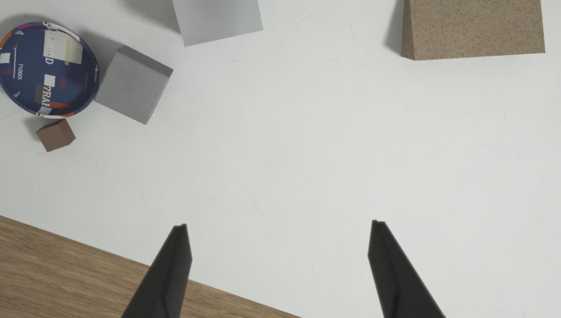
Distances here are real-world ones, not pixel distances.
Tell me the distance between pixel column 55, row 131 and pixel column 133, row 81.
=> 10 cm
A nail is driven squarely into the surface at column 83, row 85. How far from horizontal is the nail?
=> 90°
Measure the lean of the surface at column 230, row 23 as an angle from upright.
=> 90°
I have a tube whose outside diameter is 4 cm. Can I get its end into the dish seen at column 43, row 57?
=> yes
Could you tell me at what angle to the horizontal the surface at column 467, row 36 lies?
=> 21°
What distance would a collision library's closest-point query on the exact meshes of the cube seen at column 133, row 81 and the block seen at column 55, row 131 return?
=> 5 cm
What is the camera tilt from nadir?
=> 22°
